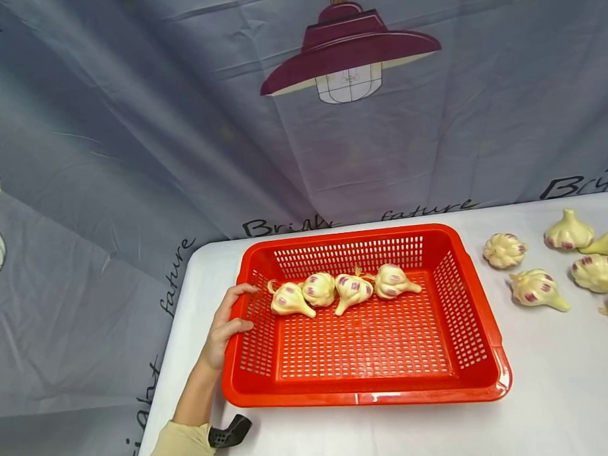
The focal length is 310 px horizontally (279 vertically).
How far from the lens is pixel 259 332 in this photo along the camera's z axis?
494mm

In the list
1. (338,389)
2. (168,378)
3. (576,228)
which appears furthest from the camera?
(168,378)

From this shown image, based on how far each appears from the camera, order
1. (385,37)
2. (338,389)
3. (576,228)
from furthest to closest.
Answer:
1. (576,228)
2. (338,389)
3. (385,37)

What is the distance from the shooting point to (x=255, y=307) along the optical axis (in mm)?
506

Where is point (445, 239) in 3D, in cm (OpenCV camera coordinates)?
(21.4, 1.9, 46.7)

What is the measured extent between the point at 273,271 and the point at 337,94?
341 mm

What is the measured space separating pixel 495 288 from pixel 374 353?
23.1cm

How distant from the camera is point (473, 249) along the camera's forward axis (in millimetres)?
563

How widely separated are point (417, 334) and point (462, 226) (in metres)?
0.250

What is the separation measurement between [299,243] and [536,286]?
0.364 metres

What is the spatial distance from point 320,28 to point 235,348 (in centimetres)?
44.3

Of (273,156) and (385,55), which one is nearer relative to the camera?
(385,55)

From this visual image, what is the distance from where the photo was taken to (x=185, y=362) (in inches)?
21.86

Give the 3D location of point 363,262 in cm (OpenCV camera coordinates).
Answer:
(10.2, 6.5, 53.6)

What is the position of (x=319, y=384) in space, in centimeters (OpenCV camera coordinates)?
(1.9, 21.9, 39.7)

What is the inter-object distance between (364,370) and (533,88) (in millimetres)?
496

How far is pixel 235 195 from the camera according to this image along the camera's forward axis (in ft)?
1.852

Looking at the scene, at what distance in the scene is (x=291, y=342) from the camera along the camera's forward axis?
1.727 ft

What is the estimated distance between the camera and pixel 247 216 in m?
0.629

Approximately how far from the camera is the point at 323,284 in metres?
0.521

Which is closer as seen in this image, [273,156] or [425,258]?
[273,156]

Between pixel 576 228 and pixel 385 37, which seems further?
pixel 576 228

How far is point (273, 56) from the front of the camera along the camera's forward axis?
0.328 metres
